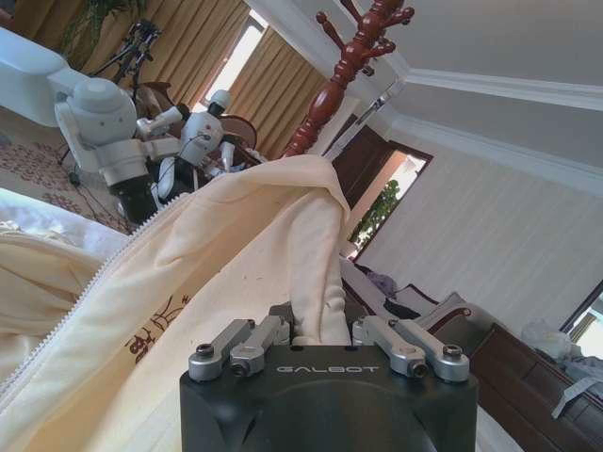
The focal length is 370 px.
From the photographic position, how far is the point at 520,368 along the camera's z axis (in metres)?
2.67

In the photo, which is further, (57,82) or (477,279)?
(477,279)

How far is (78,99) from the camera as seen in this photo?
1.638 feet

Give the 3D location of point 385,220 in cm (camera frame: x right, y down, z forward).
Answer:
(119.0, -10.6, 496.2)

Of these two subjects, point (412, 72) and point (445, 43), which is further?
point (412, 72)

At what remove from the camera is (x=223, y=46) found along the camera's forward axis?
4.68 meters

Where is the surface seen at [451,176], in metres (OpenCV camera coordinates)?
(1.880, -0.636, 4.473)

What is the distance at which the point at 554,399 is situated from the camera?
245.4cm

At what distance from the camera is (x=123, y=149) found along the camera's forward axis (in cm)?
53.2

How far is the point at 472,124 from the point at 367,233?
2.09m

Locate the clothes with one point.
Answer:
(246, 255)

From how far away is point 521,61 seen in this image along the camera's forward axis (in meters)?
2.80

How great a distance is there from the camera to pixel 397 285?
4366 millimetres

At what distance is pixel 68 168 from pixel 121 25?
2261 millimetres

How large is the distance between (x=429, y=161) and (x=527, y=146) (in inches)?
49.86

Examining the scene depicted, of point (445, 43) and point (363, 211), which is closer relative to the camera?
point (445, 43)

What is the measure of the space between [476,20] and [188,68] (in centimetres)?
334.6

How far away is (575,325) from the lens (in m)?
2.89
